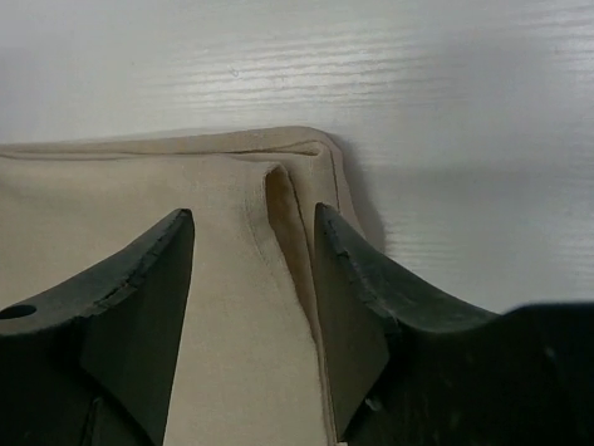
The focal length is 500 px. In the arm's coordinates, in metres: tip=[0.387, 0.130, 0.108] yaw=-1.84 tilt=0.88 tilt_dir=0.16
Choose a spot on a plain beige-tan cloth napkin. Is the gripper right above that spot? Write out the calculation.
Plain beige-tan cloth napkin: at (59, 206)
Spot straight below the gripper: (334, 184)
Error right in the picture ≈ -0.181 m
Error up in the picture ≈ -0.025 m
Picture right, in the arm's axes = (cos(yaw), sin(yaw)) = (cos(-1.84), sin(-1.84)) = (-0.266, -0.964)
Picture up, in the arm's axes = (-sin(yaw), cos(yaw)) = (0.964, -0.266)
Move = error right * picture right + error up * picture up = -0.181 * (-0.266, -0.964) + (-0.025) * (0.964, -0.266) = (0.024, 0.181) m
Target = tip + move = (0.387, 0.130) + (0.024, 0.181) = (0.411, 0.311) m
Distance to move = sqrt(0.024^2 + 0.181^2) = 0.183 m
Lined up (within 0.02 m)? 0.183 >= 0.02, so no
